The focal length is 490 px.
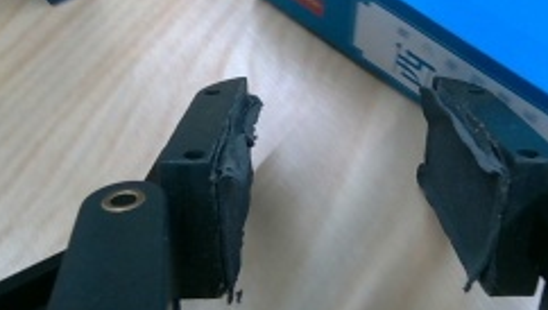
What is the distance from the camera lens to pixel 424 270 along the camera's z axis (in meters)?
0.100

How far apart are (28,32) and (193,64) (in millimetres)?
48

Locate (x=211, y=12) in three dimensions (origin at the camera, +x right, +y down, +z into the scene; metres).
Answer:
(-0.017, -0.039, 0.133)

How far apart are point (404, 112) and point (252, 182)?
40 mm

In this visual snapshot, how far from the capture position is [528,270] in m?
0.074

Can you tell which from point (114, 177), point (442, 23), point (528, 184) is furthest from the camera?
point (114, 177)

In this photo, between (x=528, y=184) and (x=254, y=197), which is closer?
(x=528, y=184)

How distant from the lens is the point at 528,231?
0.071 m

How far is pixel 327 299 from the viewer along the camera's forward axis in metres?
0.100

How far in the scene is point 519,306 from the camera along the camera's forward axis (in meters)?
0.095

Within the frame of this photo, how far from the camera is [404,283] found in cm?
9.9

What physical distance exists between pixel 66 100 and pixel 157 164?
0.200ft

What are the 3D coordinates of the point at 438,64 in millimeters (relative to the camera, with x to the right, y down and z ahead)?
(31, -17, 91)

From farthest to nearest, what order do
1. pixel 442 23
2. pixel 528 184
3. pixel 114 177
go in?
pixel 114 177, pixel 442 23, pixel 528 184

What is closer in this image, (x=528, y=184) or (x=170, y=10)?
(x=528, y=184)

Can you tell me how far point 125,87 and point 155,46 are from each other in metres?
0.014

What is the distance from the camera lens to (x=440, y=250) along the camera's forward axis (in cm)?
10.1

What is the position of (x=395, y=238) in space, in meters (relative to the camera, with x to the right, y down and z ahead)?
(0.026, 0.018, 0.103)

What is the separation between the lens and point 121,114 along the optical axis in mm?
123

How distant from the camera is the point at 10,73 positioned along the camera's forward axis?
0.131 meters

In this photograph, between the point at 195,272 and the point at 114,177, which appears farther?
the point at 114,177
